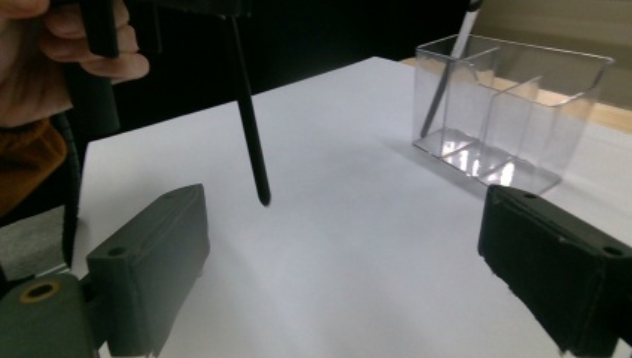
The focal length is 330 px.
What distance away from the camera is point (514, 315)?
0.611ft

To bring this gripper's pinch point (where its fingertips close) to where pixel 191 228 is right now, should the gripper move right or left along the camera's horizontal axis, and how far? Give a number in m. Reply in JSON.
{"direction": "left", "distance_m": 0.040}

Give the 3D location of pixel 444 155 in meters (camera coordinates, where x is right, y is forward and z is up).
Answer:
(0.122, 0.305, 0.021)

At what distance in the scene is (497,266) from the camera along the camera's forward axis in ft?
0.287

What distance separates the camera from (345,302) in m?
0.207

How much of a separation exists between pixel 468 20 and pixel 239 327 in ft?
0.864

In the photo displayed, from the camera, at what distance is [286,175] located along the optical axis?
0.328 meters

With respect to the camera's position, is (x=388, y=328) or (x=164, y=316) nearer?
(x=164, y=316)

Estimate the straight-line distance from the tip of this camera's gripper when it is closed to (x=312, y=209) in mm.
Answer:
171

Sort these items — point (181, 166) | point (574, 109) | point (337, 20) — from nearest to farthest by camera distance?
point (574, 109) < point (181, 166) < point (337, 20)

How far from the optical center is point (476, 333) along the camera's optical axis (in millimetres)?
181

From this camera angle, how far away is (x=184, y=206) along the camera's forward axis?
0.262 ft

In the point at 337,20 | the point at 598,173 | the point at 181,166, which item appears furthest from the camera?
the point at 337,20

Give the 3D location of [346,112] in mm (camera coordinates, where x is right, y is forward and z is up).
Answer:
(41, 428, 87)

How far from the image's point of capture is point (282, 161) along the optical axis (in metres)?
0.350

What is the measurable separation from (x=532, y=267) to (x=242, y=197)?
0.263 metres

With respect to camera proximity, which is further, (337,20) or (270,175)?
(337,20)

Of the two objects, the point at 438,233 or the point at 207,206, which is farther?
the point at 207,206

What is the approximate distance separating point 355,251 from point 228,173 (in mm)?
172

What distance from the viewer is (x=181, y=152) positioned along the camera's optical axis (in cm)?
39.5

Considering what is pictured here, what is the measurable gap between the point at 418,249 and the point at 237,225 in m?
0.148

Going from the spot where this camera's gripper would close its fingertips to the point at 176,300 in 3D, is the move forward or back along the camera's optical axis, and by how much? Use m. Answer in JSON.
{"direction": "back", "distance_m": 0.038}

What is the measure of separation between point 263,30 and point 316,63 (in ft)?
0.588

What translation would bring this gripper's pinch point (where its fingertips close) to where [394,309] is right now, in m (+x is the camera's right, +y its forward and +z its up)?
(0.040, 0.087, -0.074)

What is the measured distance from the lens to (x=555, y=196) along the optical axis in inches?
10.16

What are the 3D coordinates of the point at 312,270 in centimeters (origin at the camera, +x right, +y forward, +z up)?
(-0.2, 23.0, -6.5)

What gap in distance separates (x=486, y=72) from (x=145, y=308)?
30.2 cm
